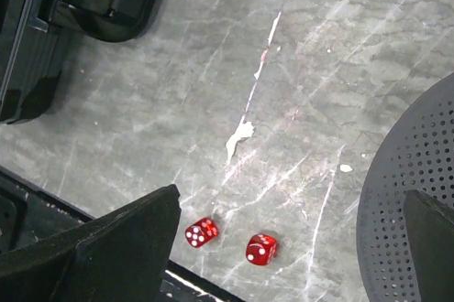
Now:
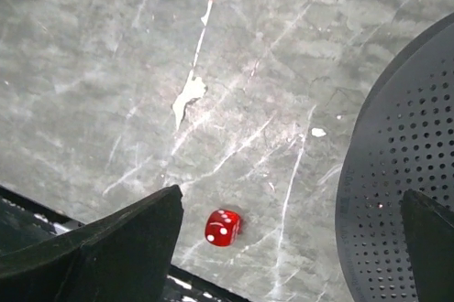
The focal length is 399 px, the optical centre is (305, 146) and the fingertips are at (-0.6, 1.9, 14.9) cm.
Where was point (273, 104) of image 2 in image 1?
[309, 144]
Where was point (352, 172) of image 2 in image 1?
[370, 191]
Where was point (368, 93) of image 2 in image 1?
[386, 135]
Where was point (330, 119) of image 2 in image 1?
[356, 157]
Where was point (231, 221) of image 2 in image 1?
[269, 243]
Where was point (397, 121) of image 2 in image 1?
[405, 150]
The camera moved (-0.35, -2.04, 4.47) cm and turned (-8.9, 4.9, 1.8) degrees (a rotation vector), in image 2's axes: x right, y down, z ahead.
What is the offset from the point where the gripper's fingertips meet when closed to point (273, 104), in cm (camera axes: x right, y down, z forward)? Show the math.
In image 1: (309, 144)
Lens distortion: small
Without the rotation = (309, 144) rotated by (8.9, -4.9, -1.8) degrees = (274, 82)
Parallax in y = 82 - 104 = -22 px
Pixels from centre = 82 - 146 = -64 px
Depth = (focal length * move down - pixels from centre * move ahead) / parallax = (399 * (-2.04) - (-64) * 4.47) / (-22) = (-813.96 - (-286.08)) / (-22) = -527.88 / (-22) = 24.0 cm
Right of the camera = (x - centre x) * depth / focal length = (273 - 305) * 24.0 / 399 = -1.9 cm
Down from the camera = (y - centre y) * depth / focal length = (104 - 146) * 24.0 / 399 = -2.5 cm
From the fingertips = (right, down, depth) - fingertips = (-1.9, -2.5, 24.0) - (-0.6, 1.9, 14.9) = (-1.3, -4.4, 9.1) cm
Between the fingers? no
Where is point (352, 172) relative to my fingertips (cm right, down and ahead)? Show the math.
In image 1: (370, 191)
Lens distortion: small
Without the rotation = (370, 191) rotated by (8.9, -4.9, -1.8) degrees = (335, 127)
Parallax in y = 127 - 172 = -45 px
Pixels from centre = 127 - 146 = -19 px
Depth = (focal length * move down - pixels from centre * move ahead) / parallax = (399 * (-2.04) - (-19) * 4.47) / (-45) = (-813.96 - (-84.93)) / (-45) = -729.03 / (-45) = 16.2 cm
Right of the camera = (x - centre x) * depth / focal length = (352 - 305) * 16.2 / 399 = 1.9 cm
Down from the camera = (y - centre y) * depth / focal length = (172 - 146) * 16.2 / 399 = 1.1 cm
From the fingertips = (right, down, depth) - fingertips = (1.9, 1.1, 16.2) - (-0.6, 1.9, 14.9) = (2.5, -0.8, 1.3) cm
Between the fingers? maybe
